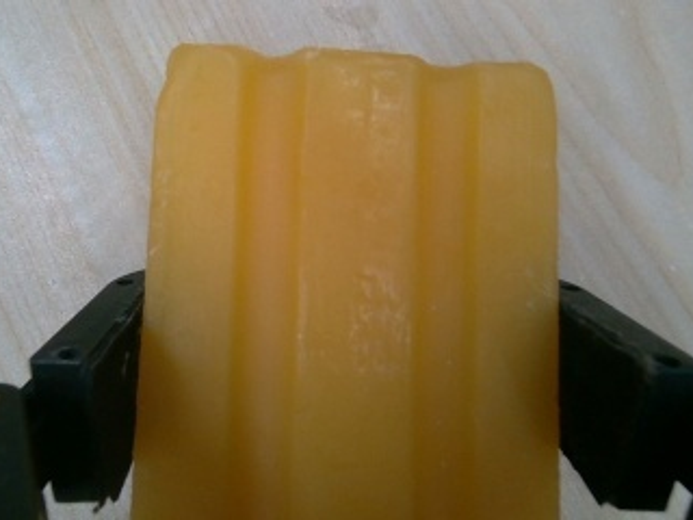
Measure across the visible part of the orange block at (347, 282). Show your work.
Actual span ≈ 6.7 cm
Opposite edges: (148, 282), (555, 282)
Apparent span = 555 − 148 = 407 px
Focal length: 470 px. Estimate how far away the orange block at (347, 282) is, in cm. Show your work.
Distance from the camera = focal length × actual span / apparent span = 470 × 6.7 / 407 = 7.7 cm
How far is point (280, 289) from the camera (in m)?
0.07
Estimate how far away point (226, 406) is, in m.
0.07
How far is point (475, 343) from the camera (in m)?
0.08
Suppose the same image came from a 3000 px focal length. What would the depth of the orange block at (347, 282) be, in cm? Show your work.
Distance from the camera = focal length × actual span / apparent span = 3000 × 6.7 / 407 = 49.4 cm
